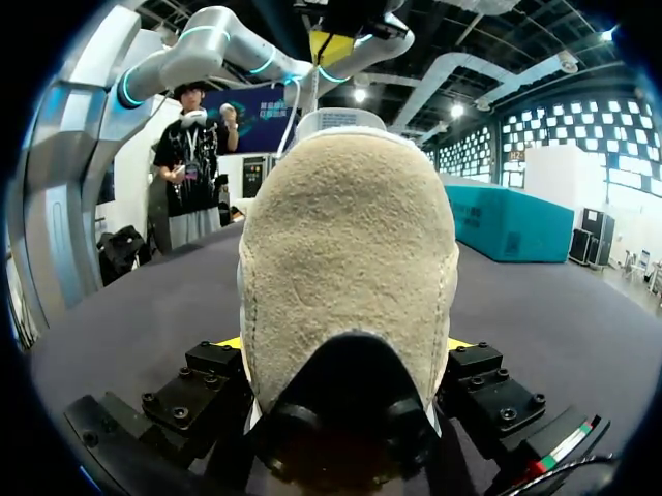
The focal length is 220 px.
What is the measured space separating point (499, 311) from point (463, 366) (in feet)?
0.568

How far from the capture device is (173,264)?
273 millimetres

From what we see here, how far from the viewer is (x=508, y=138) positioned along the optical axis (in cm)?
398.5

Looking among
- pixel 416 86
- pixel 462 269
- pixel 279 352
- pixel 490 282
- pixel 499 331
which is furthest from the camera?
pixel 416 86

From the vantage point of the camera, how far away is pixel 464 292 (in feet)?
0.757

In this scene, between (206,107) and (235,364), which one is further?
(206,107)

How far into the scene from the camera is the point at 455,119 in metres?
4.744

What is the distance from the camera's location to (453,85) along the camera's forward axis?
3269mm

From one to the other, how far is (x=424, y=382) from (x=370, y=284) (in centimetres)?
3.7

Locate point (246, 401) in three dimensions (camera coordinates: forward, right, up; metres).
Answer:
(0.070, -0.042, -0.063)

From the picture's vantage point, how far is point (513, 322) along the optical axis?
0.162 meters

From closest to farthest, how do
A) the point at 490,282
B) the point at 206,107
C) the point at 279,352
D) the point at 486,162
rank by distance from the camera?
the point at 279,352 → the point at 490,282 → the point at 206,107 → the point at 486,162

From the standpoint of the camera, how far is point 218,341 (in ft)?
0.448

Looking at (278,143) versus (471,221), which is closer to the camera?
(471,221)

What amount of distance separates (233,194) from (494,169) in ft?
21.882

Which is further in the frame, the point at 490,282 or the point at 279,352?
the point at 490,282

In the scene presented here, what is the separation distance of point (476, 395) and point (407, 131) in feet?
24.292

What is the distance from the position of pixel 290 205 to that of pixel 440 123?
7.082 m

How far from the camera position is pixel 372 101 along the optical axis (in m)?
4.809

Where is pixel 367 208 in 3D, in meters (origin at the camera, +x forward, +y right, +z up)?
(0.056, 0.006, 0.012)

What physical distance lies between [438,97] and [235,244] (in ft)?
18.986

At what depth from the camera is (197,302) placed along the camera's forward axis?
184 mm

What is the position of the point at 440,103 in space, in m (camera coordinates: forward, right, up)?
(4.240, 2.449, 3.887)
